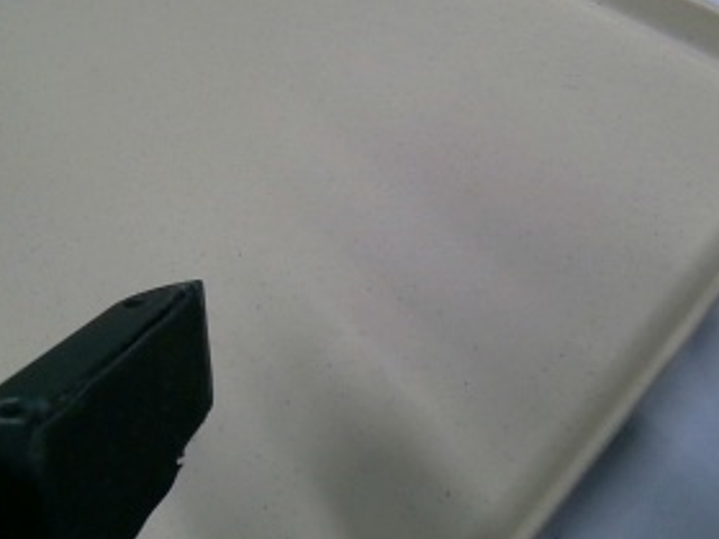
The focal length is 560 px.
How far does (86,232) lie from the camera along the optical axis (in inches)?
6.39

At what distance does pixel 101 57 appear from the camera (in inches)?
7.76

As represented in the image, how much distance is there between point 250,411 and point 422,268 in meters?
0.052

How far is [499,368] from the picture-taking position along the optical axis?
123mm

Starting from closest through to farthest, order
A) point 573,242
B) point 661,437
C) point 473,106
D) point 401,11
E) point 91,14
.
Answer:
1. point 661,437
2. point 573,242
3. point 473,106
4. point 401,11
5. point 91,14

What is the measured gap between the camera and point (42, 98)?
192mm

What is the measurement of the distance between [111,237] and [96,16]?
99mm

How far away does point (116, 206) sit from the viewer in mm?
165

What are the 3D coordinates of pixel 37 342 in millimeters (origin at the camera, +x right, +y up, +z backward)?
(-79, -18, -148)

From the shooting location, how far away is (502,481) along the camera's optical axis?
112 millimetres

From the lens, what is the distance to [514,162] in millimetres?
148

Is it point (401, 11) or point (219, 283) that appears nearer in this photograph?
point (219, 283)

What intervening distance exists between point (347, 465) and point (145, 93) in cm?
13.4

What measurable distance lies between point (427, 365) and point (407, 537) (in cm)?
3.5

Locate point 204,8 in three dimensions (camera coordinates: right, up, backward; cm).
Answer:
(-5.4, 9.2, -20.1)

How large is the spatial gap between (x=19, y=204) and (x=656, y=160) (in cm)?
17.9

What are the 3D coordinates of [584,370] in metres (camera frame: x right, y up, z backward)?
(0.050, -0.023, -0.119)

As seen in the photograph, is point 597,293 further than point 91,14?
No

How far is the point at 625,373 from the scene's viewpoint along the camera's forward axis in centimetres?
11.7

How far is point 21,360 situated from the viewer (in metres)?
0.146

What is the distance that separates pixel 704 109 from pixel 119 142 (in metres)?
0.172

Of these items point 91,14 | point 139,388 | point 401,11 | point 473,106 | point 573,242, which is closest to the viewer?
point 139,388

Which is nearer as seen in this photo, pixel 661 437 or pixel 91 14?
pixel 661 437
